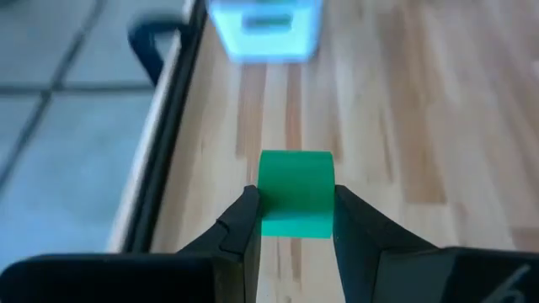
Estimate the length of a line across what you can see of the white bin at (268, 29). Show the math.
True size ≈ 12.3 cm
Edges: (217, 31), (319, 31)
Apparent size = 319 - 217 = 102 px
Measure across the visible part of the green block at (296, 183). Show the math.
True size ≈ 3.5 cm
Edges: (296, 151), (296, 236)
Apparent size = 236 - 151 = 85 px
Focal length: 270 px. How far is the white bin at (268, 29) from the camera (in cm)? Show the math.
Distance from the camera = focal length * true size / apparent size = 270 * 12.3 / 102 = 32.6 cm
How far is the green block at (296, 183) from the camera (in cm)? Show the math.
Distance from the camera = focal length * true size / apparent size = 270 * 3.5 / 85 = 11.1 cm
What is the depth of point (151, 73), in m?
0.416
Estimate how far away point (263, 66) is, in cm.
35.6
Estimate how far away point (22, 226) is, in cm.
126.0
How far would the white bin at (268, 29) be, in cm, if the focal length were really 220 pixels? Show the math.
Distance from the camera = focal length * true size / apparent size = 220 * 12.3 / 102 = 26.5 cm
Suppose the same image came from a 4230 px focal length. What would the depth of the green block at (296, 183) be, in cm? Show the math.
Distance from the camera = focal length * true size / apparent size = 4230 * 3.5 / 85 = 174.2 cm
